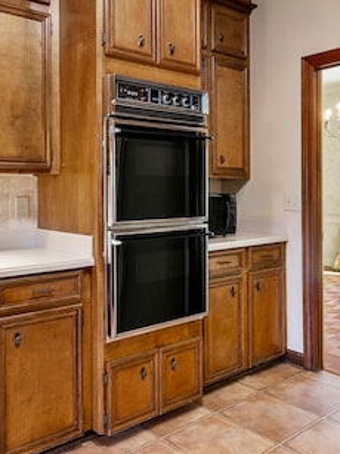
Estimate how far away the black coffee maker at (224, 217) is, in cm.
330.9
